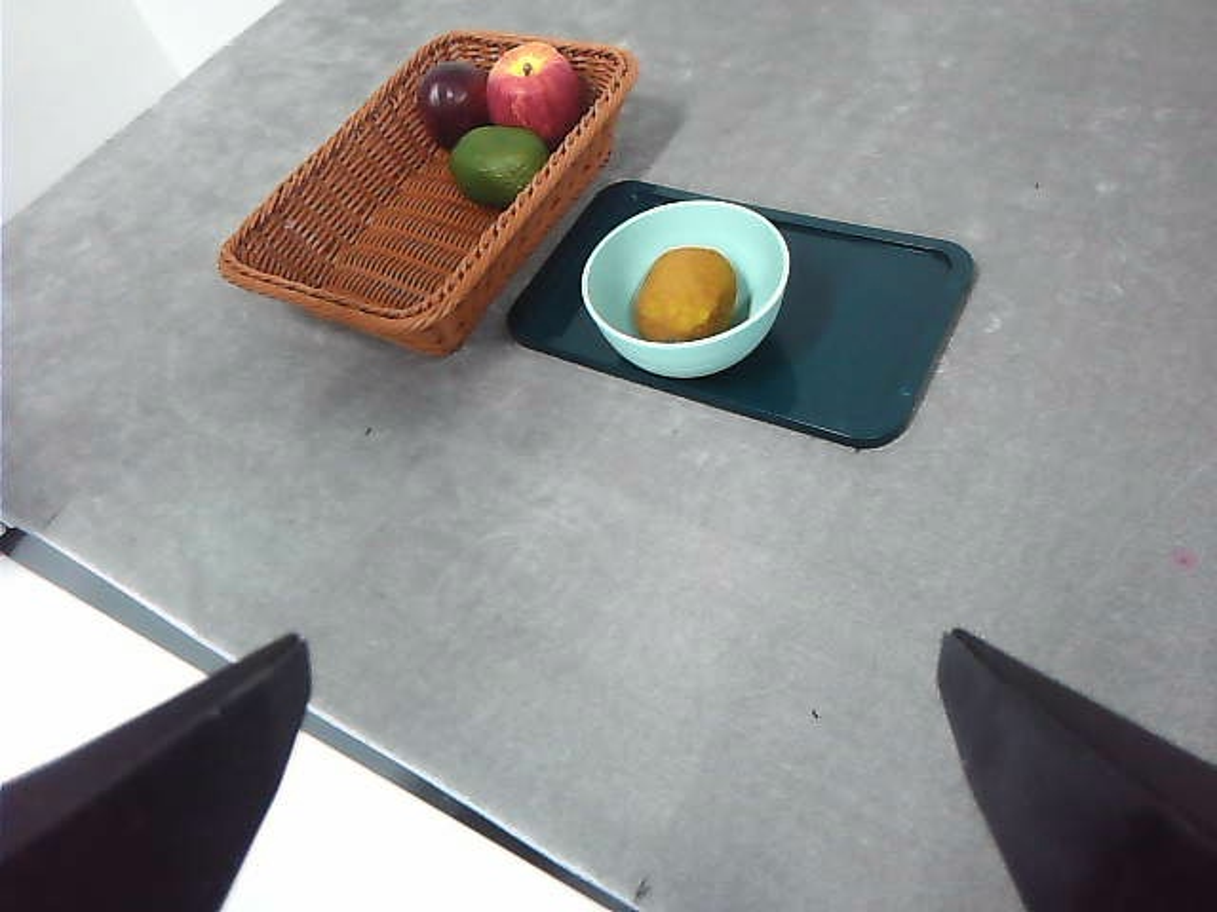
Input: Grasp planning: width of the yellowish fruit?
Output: 5.8cm
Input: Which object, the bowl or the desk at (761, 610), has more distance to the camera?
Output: The bowl
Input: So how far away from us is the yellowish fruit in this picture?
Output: 49.3cm
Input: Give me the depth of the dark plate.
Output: 51.5cm
